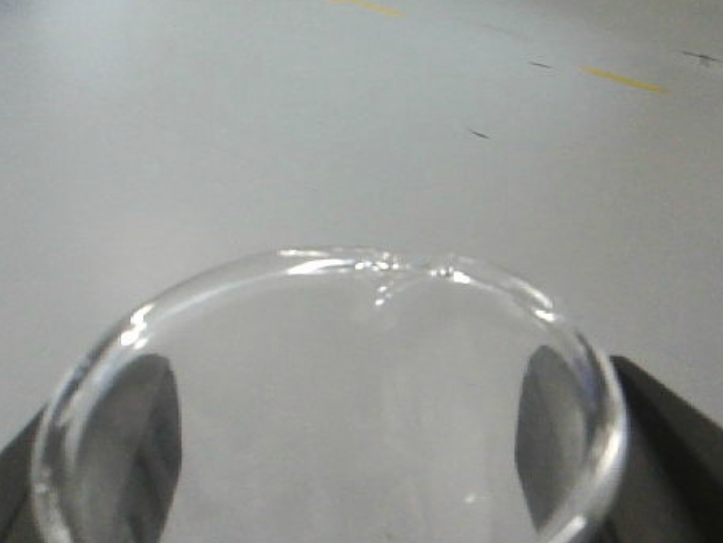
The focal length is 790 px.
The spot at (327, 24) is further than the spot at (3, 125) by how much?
0.76 m
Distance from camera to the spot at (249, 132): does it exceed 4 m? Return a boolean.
false
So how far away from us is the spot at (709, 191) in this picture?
2.16 m
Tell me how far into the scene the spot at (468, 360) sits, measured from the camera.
0.14 m
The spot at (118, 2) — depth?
2.59 m
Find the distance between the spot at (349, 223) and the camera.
1.81 m
